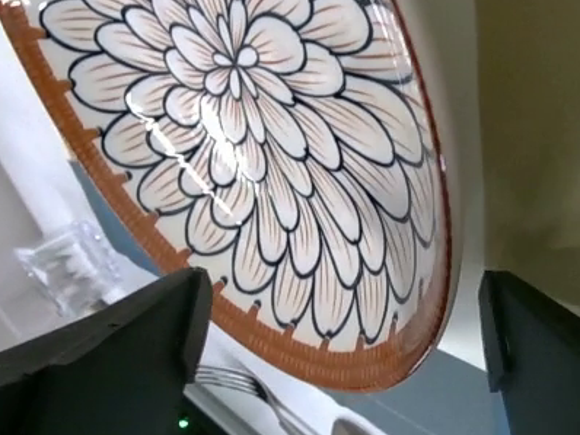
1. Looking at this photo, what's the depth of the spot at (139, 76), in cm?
23.1cm
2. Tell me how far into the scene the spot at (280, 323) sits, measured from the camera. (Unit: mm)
212mm
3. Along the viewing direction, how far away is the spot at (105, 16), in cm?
22.0cm
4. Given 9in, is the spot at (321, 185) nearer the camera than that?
yes
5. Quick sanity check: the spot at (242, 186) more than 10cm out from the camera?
yes
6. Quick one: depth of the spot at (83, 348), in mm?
97mm
